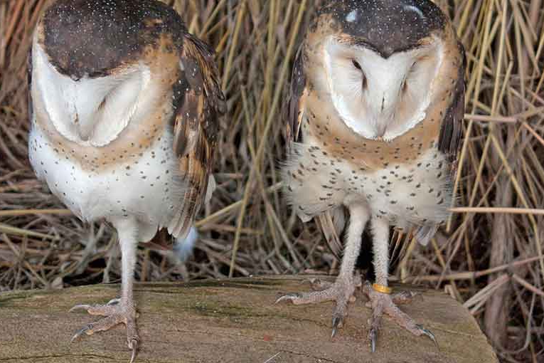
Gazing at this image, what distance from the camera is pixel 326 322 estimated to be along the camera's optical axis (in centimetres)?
239

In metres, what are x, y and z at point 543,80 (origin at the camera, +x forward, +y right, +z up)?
(3.23, 1.03, 0.38)

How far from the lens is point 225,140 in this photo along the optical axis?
3643 millimetres

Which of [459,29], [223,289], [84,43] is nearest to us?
[84,43]

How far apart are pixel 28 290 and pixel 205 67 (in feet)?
2.60

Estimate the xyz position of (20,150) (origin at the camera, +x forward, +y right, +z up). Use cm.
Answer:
(376, -110, 14)

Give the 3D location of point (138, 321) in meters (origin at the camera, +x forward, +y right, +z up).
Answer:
(2.29, -0.35, -0.37)

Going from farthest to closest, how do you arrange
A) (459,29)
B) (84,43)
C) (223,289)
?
(459,29), (223,289), (84,43)

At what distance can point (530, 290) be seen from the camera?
3.39m

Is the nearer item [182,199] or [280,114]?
[182,199]

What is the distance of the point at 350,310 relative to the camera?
2460mm

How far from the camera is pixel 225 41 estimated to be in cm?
344

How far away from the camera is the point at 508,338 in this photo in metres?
3.42

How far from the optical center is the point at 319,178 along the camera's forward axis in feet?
8.15

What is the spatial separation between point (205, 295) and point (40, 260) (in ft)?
3.82

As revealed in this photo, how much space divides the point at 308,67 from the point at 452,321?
811 mm

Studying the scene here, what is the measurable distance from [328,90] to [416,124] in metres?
0.26

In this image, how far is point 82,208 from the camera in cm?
240

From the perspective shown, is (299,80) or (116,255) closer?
(299,80)

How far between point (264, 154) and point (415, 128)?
1212mm

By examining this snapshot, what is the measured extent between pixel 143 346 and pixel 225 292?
288 millimetres

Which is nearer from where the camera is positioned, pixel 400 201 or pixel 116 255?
pixel 400 201

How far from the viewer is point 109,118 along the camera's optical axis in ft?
7.16
